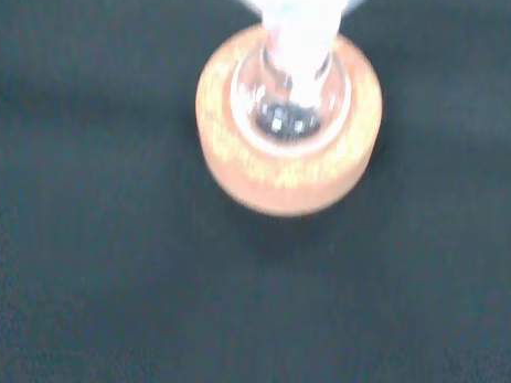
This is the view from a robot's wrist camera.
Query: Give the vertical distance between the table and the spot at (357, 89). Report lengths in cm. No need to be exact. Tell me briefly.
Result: Its height is 3 cm.
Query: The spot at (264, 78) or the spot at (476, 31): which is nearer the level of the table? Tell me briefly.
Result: The spot at (476, 31) is lower.
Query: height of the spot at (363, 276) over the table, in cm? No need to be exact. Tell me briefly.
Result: It's 0 cm up.
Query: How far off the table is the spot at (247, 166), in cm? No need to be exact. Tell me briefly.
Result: Its height is 3 cm.
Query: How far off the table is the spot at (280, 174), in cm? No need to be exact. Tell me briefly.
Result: It's 3 cm up.
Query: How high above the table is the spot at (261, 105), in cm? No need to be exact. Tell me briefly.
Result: It's 4 cm up.
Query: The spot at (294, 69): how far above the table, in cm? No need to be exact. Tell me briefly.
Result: Its height is 6 cm.
